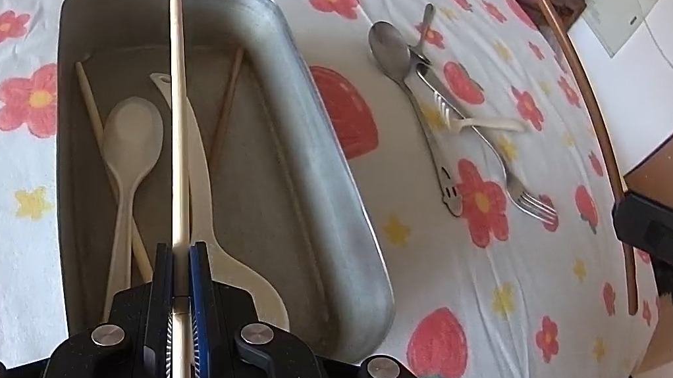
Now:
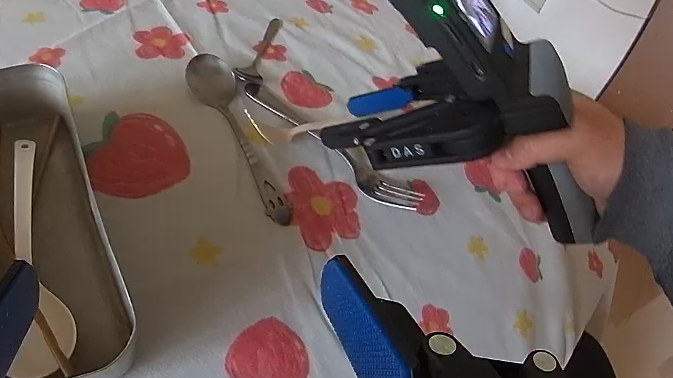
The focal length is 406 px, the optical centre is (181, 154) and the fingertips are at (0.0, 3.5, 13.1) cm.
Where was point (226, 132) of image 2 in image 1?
[406, 108]
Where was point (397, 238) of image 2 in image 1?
[531, 247]
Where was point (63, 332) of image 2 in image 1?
[266, 310]
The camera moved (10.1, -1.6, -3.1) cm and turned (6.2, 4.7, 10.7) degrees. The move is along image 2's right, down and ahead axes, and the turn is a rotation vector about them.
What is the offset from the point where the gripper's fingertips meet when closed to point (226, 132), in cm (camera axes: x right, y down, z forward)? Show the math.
In image 1: (406, 108)
Lens distortion: too large to triangulate
Estimated depth ≈ 31.4 cm
Right of the camera = (x - centre x) × depth / focal length = (226 - 181) × 31.4 / 406 = 3.5 cm
Down from the camera = (y - centre y) × depth / focal length = (132 - 154) × 31.4 / 406 = -1.7 cm
Offset = (right, down, depth) - fingertips = (3.5, -1.7, 31.4) - (0.0, 3.5, 13.1) = (3.5, -5.2, 18.3) cm
Between the fingers? no
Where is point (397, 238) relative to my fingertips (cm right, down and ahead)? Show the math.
In image 1: (531, 247)
Lens distortion: too large to triangulate
Estimated depth ≈ 26.3 cm
Right of the camera ≈ 15.9 cm
Down from the camera ≈ 6.1 cm
Offset = (right, down, depth) - fingertips = (15.9, 6.1, 26.3) - (0.0, 3.5, 13.1) = (15.9, 2.6, 13.2) cm
Between the fingers? no
